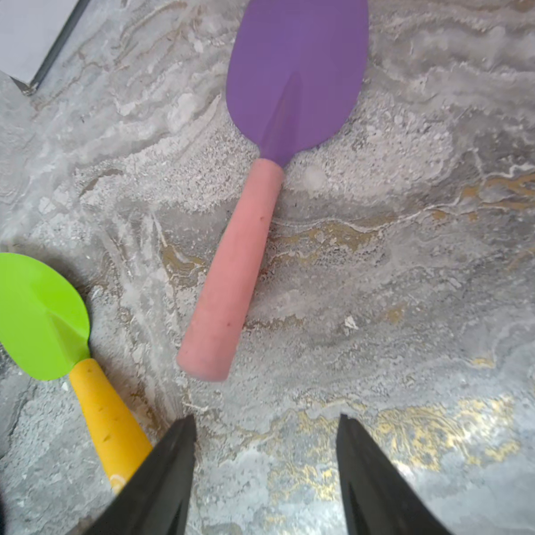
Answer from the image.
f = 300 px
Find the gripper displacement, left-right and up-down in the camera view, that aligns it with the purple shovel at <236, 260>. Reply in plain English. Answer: To center the purple shovel at <236, 260> on the tool axis, the gripper moves 1.6cm left and 2.5cm up.
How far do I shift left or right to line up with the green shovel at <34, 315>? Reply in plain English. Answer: The arm's lateral step to align the jaws with the green shovel at <34, 315> is 17.0cm left.
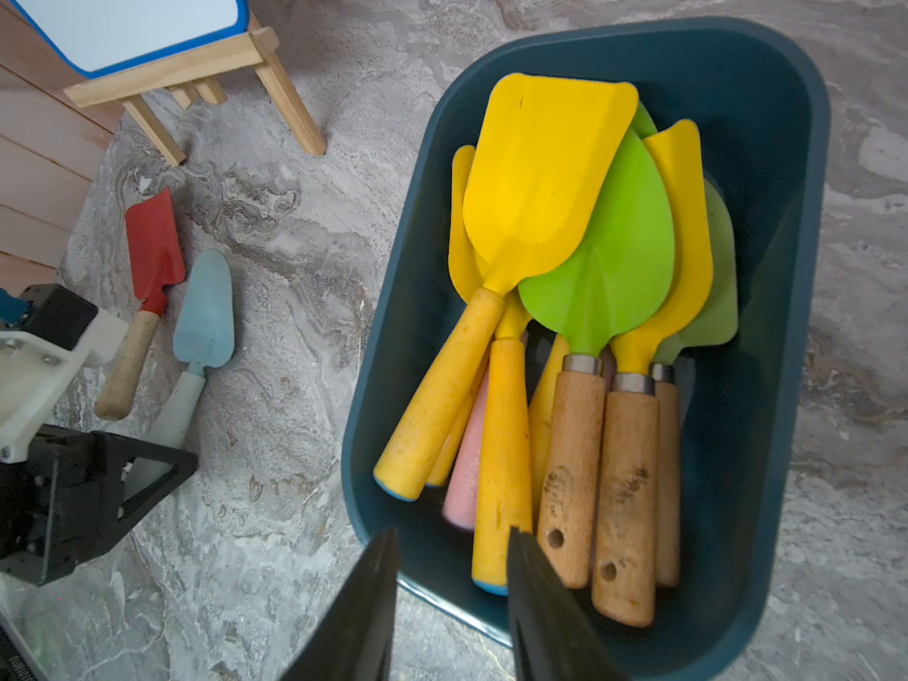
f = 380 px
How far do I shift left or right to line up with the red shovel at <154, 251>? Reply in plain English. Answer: The arm's lateral step to align the jaws with the red shovel at <154, 251> is 28.5cm left.
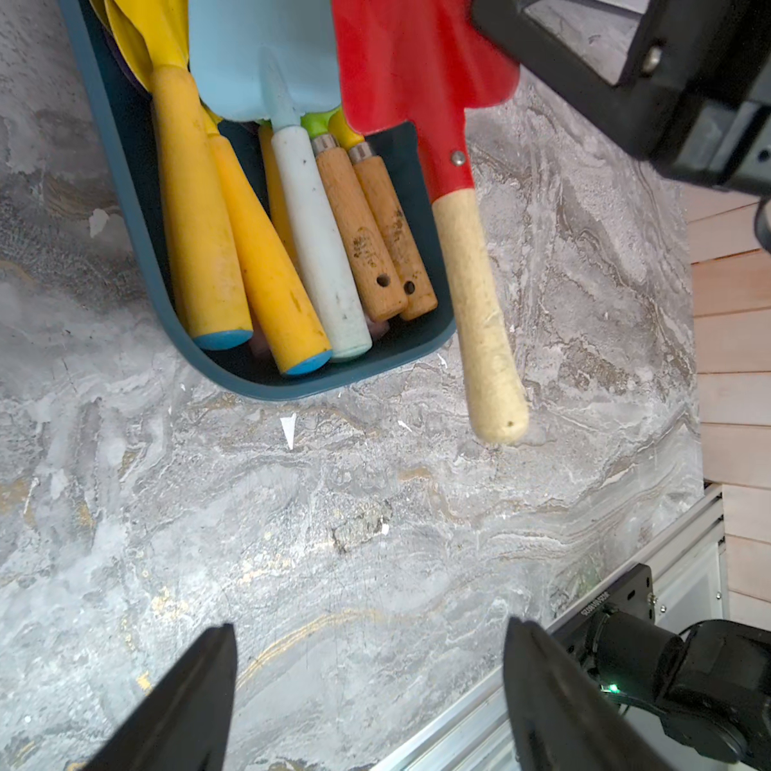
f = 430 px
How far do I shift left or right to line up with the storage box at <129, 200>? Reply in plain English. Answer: The arm's lateral step to align the jaws with the storage box at <129, 200> is 8.0cm left.
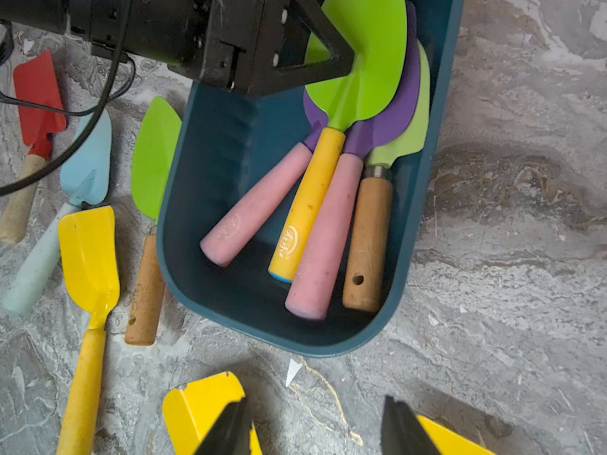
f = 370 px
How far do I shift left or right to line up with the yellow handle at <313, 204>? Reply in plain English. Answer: The arm's lateral step to align the jaws with the yellow handle at <313, 204> is 0.6cm left.
